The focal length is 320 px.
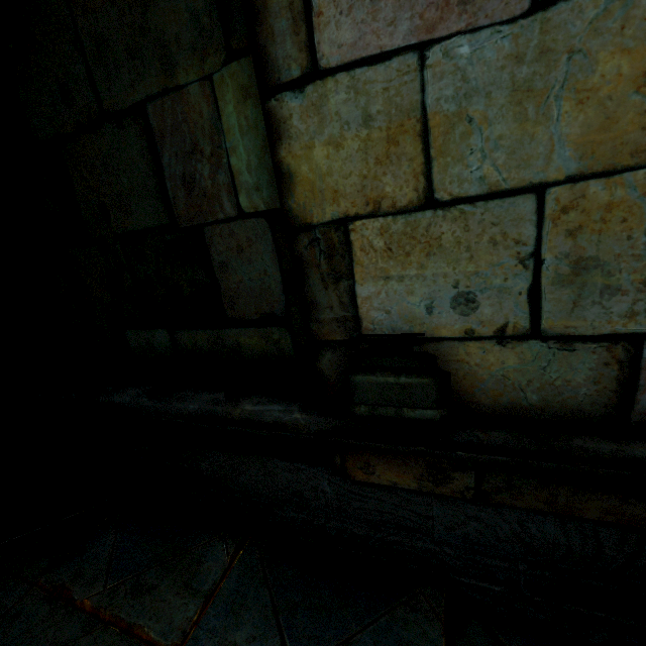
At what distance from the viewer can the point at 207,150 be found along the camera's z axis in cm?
130

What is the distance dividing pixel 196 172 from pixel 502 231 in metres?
1.19

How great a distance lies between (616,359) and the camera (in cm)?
83

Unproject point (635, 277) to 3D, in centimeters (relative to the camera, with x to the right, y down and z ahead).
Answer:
(74, -11, 76)

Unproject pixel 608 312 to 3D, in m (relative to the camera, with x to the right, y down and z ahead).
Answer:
(0.71, -0.03, 0.80)

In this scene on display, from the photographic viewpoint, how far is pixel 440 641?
3.80 ft

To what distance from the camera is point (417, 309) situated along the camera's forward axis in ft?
3.20

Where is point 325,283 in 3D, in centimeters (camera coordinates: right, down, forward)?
(1, -13, 106)

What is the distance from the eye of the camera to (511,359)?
36.5 inches

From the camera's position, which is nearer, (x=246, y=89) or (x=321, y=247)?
(x=321, y=247)

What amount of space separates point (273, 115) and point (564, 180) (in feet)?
2.56

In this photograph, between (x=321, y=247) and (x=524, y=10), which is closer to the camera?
(x=524, y=10)

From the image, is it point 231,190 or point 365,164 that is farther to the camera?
point 231,190

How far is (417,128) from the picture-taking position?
0.82 meters

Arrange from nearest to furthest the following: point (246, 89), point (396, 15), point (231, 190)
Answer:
point (396, 15) → point (246, 89) → point (231, 190)

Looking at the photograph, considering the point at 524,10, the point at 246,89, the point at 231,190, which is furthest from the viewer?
the point at 231,190

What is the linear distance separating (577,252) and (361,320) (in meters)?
0.58

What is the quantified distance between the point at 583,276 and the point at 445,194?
0.39m

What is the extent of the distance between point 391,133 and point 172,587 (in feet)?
6.67

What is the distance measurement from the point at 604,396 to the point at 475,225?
22.7 inches

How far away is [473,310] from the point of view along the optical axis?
3.01 feet

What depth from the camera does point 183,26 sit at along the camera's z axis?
1173mm

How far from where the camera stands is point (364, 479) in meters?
1.28
